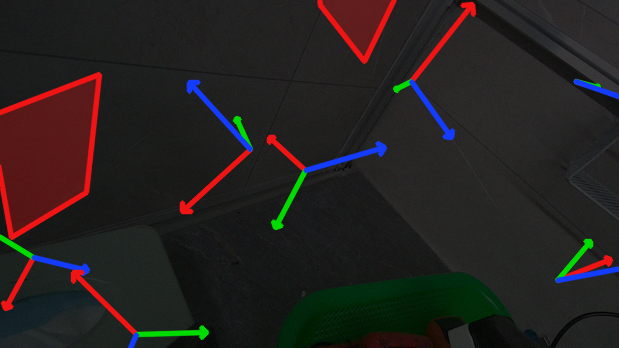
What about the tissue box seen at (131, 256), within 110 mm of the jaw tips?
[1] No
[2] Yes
1
